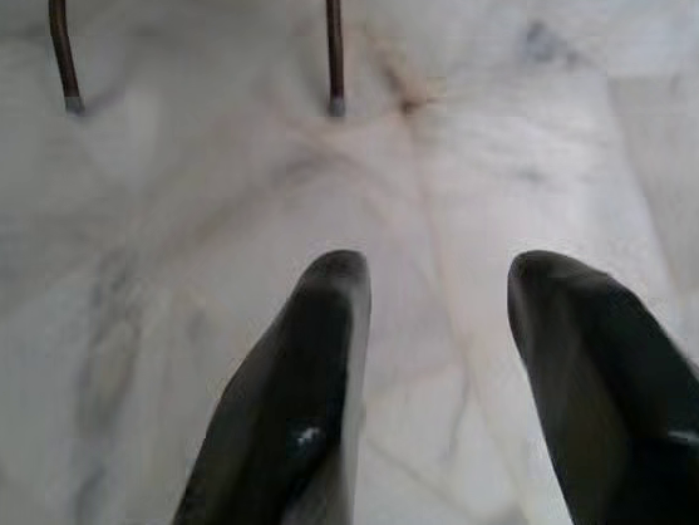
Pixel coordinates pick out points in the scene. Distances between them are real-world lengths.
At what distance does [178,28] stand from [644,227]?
80.8 cm

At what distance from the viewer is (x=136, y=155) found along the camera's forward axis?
2.681 ft

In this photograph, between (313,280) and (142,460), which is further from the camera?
(142,460)

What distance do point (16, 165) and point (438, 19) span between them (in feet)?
2.361

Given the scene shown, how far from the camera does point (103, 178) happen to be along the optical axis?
0.814 m

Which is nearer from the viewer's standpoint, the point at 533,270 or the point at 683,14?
the point at 533,270

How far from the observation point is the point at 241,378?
0.064m

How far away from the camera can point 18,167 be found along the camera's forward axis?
0.825 meters

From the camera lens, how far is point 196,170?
2.656 ft

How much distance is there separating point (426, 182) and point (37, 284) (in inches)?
23.96

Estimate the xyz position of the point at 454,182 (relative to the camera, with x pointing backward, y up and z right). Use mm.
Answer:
(-773, 122, 160)

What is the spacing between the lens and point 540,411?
0.088 m

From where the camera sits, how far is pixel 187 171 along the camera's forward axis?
810mm

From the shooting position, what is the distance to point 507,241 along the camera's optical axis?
74.9 cm

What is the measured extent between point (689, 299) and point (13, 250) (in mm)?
1019

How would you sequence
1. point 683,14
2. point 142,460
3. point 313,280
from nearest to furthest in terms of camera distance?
point 313,280 → point 142,460 → point 683,14

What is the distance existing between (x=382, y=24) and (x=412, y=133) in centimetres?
19.8

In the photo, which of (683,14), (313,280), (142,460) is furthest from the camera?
(683,14)

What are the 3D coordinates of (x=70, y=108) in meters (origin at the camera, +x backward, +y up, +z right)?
(-0.831, 0.249, -0.451)

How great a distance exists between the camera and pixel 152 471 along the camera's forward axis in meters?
0.685

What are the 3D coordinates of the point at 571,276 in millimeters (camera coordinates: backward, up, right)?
(-78, -2, 34)

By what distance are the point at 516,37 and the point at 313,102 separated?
350mm
